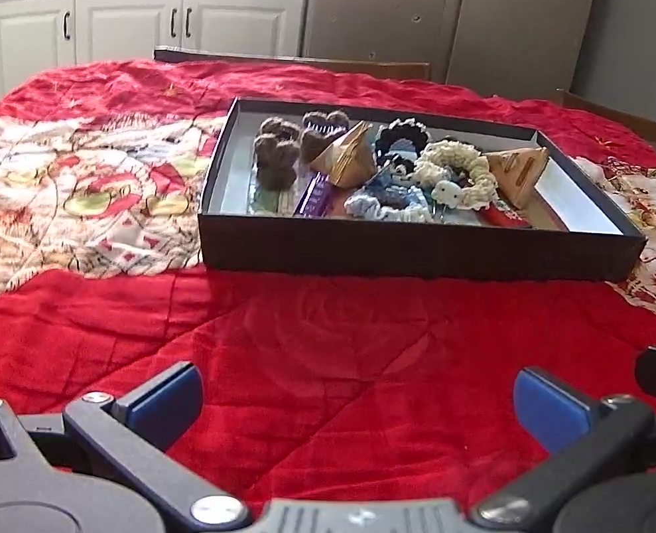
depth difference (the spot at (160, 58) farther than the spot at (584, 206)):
322 mm
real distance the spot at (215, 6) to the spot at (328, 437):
1780 mm
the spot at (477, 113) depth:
620 mm
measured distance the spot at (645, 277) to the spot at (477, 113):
353 mm
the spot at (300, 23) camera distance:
1666 mm
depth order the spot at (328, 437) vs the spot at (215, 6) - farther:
the spot at (215, 6)
